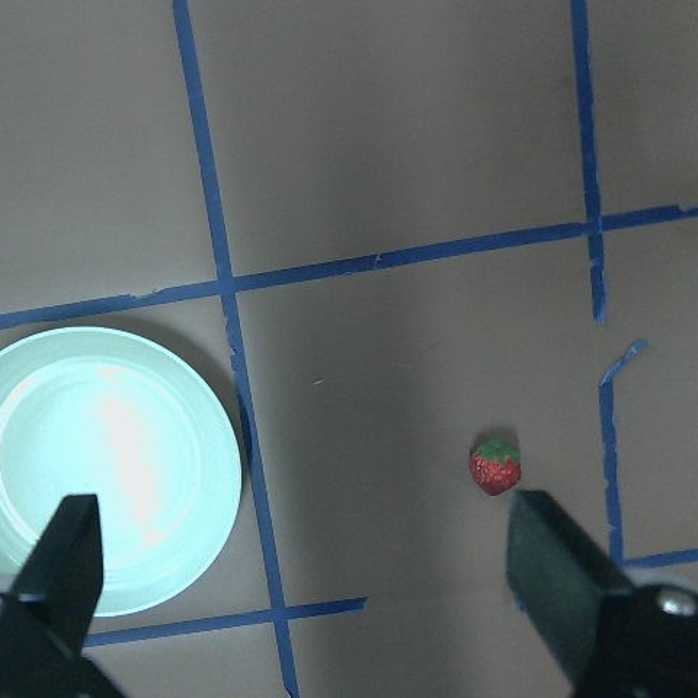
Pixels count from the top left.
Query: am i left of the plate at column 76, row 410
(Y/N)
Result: N.
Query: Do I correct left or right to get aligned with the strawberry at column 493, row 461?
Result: Right.
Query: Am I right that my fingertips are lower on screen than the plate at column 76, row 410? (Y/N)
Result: Y.
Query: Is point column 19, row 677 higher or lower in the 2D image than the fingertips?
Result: Lower.
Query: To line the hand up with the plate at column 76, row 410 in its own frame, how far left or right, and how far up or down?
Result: 0.137 metres left, 0.065 metres down.
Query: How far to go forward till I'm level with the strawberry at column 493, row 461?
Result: Roughly 0.268 metres.
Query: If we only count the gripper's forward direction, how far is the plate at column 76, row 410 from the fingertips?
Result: Roughly 0.287 metres.
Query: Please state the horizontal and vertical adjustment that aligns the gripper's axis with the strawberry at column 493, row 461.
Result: 0.136 metres right, 0.092 metres down.
